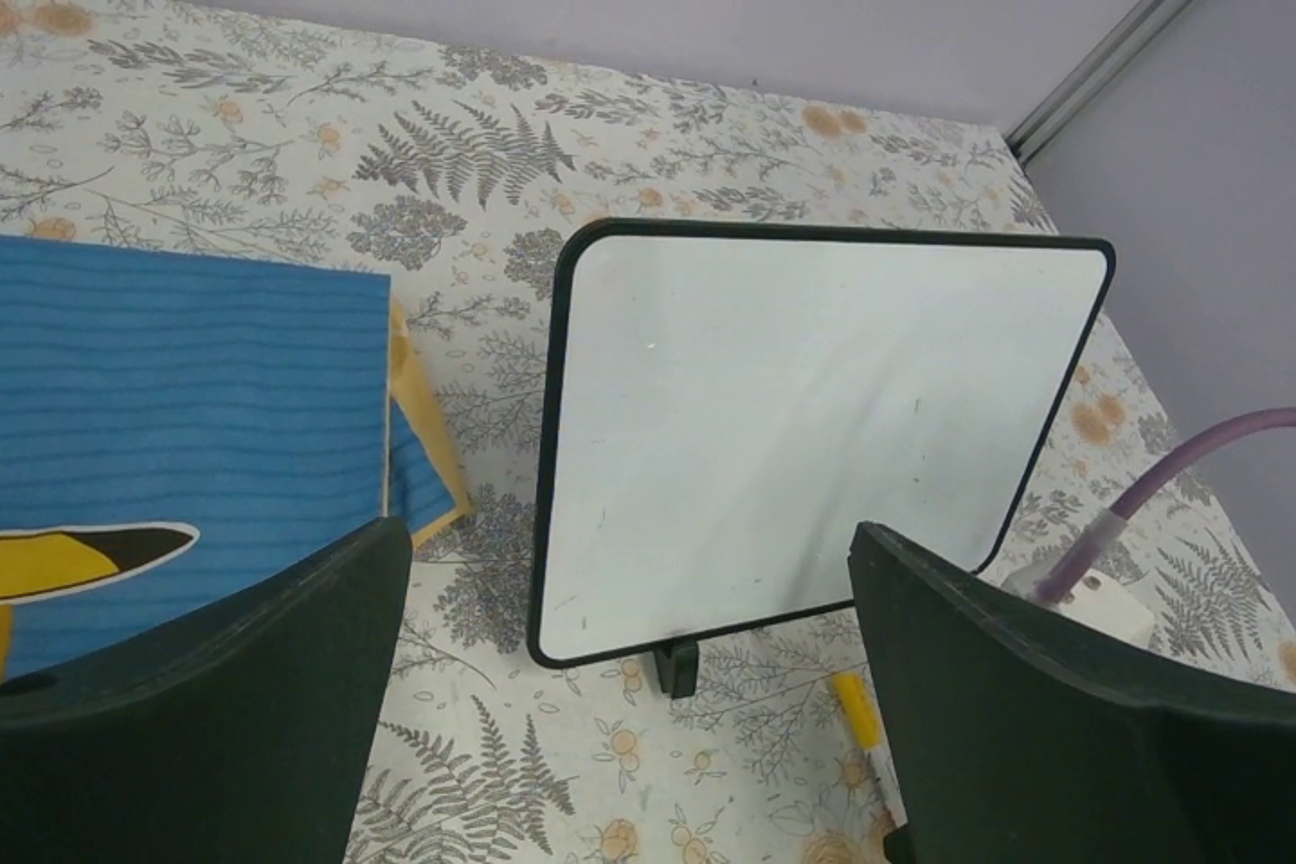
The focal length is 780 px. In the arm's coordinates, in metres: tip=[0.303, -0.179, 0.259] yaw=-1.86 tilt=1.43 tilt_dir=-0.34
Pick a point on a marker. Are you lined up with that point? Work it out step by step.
Marker: at (850, 692)
Spot straight below the gripper: (441, 750)
Gap right in the image ≈ 0.218 m
Gap up in the image ≈ 0.044 m
Image right, in the arm's axes = (cos(yaw), sin(yaw)) = (cos(-1.86), sin(-1.86)) = (-0.285, -0.958)
Image up, in the arm's axes = (-sin(yaw), cos(yaw)) = (0.958, -0.285)
Move = gap right × image right + gap up × image up = 0.218 × (-0.285, -0.958) + 0.044 × (0.958, -0.285) = (-0.020, -0.221) m
Target = tip + move = (0.303, -0.179) + (-0.020, -0.221) = (0.283, -0.400) m
Length of the move = √((-0.020)² + (-0.221)²) = 0.222 m
Lined up (within 0.02 m)? 0.222 ≥ 0.02, so no
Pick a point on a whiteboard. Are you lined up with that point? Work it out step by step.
Whiteboard: at (807, 377)
Spot straight below the gripper: (441, 750)
Gap right in the image ≈ 0.118 m
Gap up in the image ≈ 0.140 m
Image right, in the arm's axes = (cos(yaw), sin(yaw)) = (cos(-1.86), sin(-1.86)) = (-0.285, -0.958)
Image up, in the arm's axes = (-sin(yaw), cos(yaw)) = (0.958, -0.285)
Move = gap right × image right + gap up × image up = 0.118 × (-0.285, -0.958) + 0.140 × (0.958, -0.285) = (0.100, -0.153) m
Target = tip + move = (0.303, -0.179) + (0.100, -0.153) = (0.403, -0.332) m
Length of the move = √(0.100² + (-0.153)²) = 0.183 m
Lined up (within 0.02 m)? 0.183 ≥ 0.02, so no
